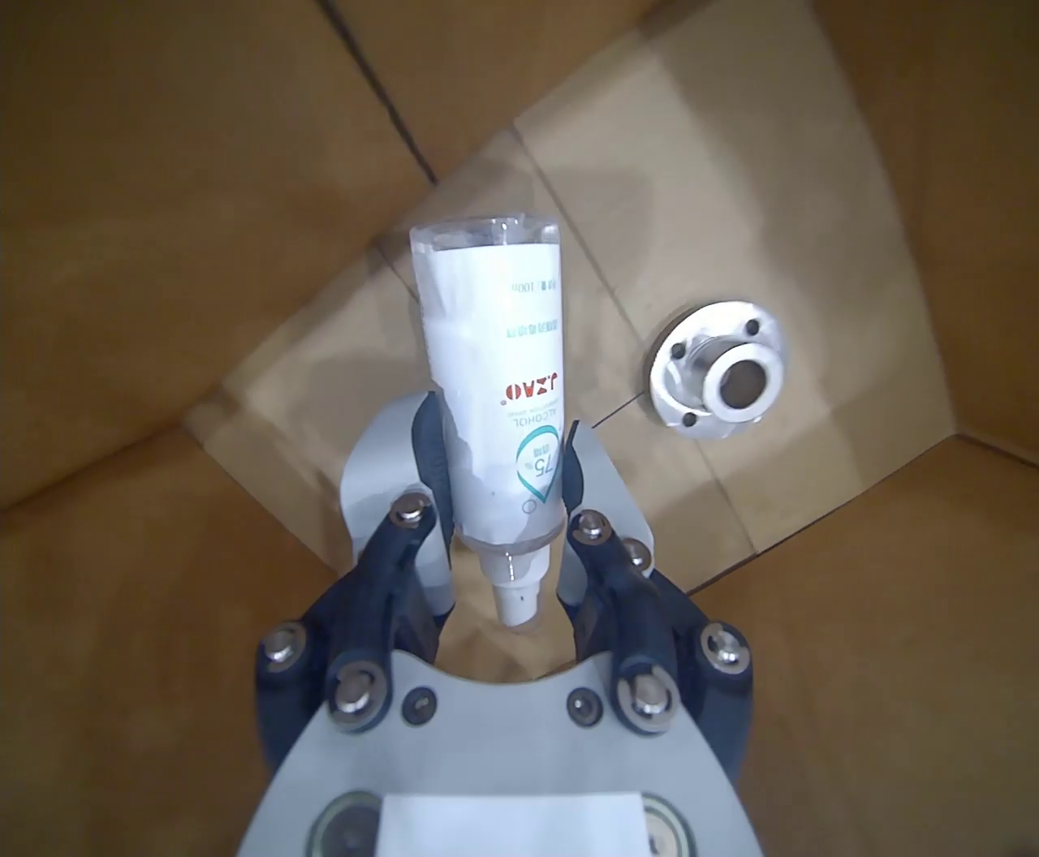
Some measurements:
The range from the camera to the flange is 14cm.
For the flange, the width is 5cm.
